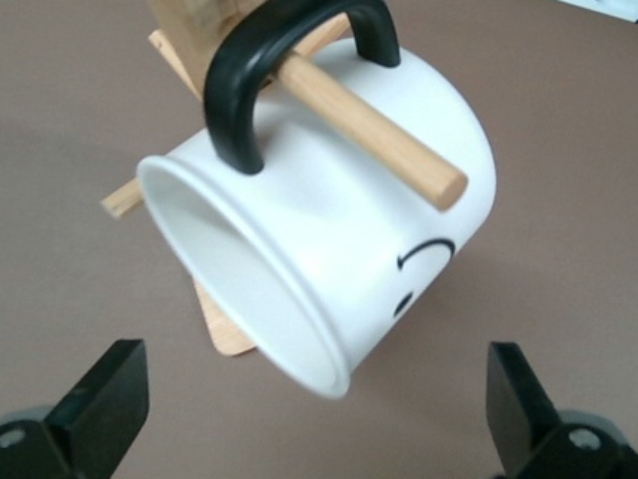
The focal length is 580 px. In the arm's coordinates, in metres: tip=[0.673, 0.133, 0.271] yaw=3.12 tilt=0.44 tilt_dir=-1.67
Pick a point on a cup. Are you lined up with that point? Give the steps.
Cup: at (313, 249)
Where the gripper would land: (319, 373)
Offset right in the picture ≈ 0.000 m
Offset up in the picture ≈ 0.031 m
Picture right, in the arm's axes = (cos(yaw), sin(yaw)) = (cos(3.12), sin(3.12)) = (-1.000, 0.022)
Picture up, in the arm's axes = (-sin(yaw), cos(yaw)) = (-0.022, -1.000)
Move = offset right × picture right + offset up × picture up = 0.000 × (-1.000, 0.022) + 0.031 × (-0.022, -1.000) = (-0.001, -0.031) m
New position = tip + move = (0.673, 0.133) + (-0.001, -0.031) = (0.672, 0.102) m
Length of the move = √((-0.001)² + (-0.031)²) = 0.031 m
Lined up (within 0.02 m)? 0.031 ≥ 0.02, so no
